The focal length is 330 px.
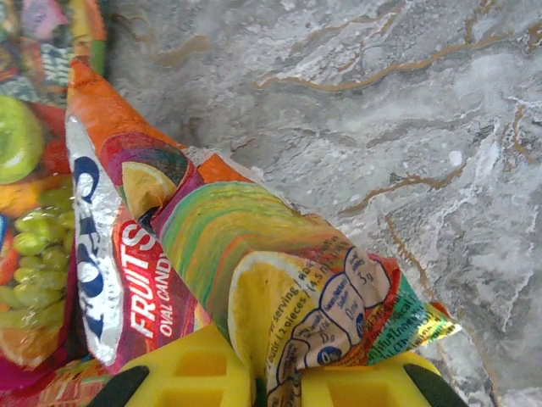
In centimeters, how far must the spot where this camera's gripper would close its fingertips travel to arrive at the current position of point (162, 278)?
4.0

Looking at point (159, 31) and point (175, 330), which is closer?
point (175, 330)

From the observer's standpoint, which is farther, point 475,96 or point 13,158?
point 13,158

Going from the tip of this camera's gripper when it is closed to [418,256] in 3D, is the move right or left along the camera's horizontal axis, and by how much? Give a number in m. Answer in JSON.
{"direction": "right", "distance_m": 0.053}

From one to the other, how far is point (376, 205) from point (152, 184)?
0.081 meters

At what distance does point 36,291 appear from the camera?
0.545ft

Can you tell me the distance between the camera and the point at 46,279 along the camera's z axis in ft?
0.548

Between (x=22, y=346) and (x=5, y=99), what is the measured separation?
0.404 ft

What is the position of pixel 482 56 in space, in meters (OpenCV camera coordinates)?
(0.069, -0.048, 0.107)

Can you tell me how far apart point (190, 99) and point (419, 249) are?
0.382 ft

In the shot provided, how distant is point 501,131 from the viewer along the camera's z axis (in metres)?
0.107

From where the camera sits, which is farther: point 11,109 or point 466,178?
point 11,109

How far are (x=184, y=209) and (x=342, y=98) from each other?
0.079 metres

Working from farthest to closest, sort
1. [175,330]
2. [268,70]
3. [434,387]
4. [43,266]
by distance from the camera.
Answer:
1. [43,266]
2. [268,70]
3. [175,330]
4. [434,387]

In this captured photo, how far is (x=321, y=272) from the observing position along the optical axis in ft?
0.195

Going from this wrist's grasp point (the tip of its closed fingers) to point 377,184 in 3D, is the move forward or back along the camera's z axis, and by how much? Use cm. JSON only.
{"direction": "forward", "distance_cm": 3.1}

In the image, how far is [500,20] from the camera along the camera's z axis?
0.341 ft

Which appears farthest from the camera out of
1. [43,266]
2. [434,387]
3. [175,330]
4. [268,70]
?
[43,266]

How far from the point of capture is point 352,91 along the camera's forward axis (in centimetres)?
12.4

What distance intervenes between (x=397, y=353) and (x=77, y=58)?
174mm

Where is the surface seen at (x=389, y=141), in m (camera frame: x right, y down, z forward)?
(0.043, -0.023, 0.121)

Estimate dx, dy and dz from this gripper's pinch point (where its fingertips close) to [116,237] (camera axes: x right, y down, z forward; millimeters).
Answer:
(-53, -24, 16)

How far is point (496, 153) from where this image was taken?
10.8 cm

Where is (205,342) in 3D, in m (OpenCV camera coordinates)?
(-0.015, 0.031, 0.072)

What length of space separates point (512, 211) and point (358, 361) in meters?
0.084

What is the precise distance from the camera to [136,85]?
0.535 feet

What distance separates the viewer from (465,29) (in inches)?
4.24
